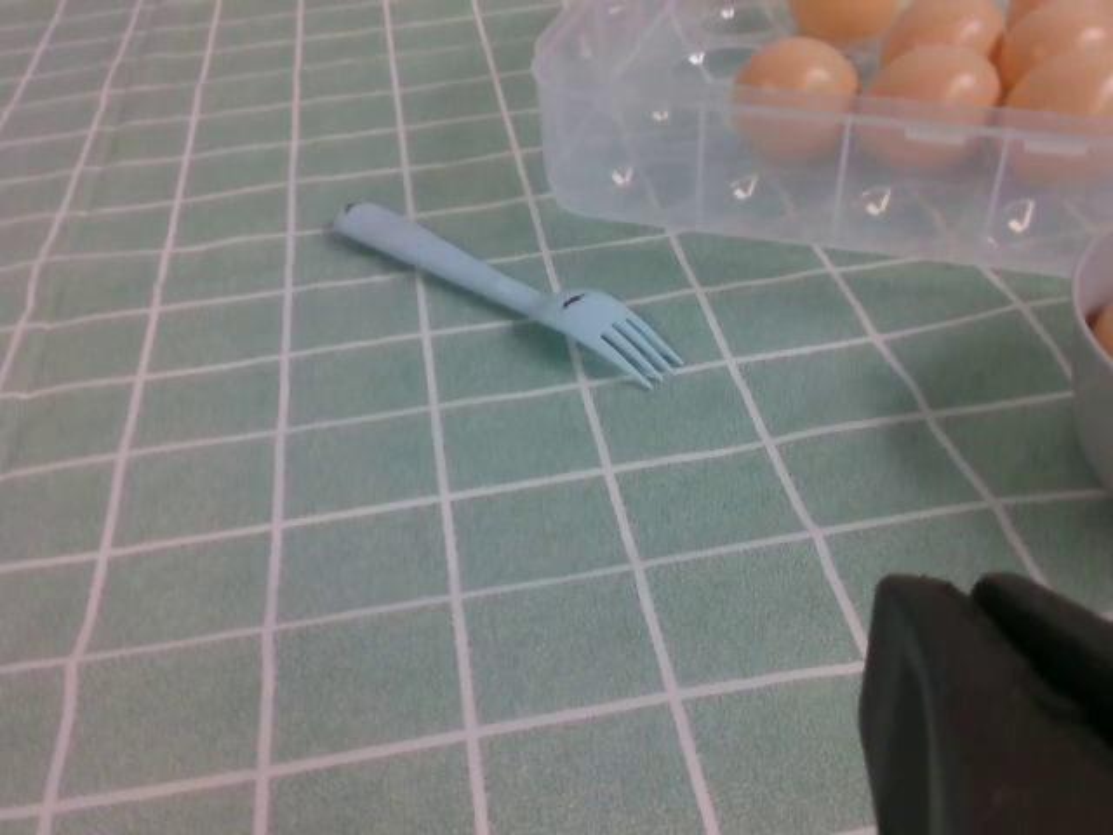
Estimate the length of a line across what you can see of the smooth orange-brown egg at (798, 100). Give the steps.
Real size ≈ 3.7 cm
Opposite edges: (734, 100), (853, 100)
Size in pixels = 853 − 734 = 119 px
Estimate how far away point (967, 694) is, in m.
0.087
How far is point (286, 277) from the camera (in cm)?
37.9
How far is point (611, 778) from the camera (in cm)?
22.4
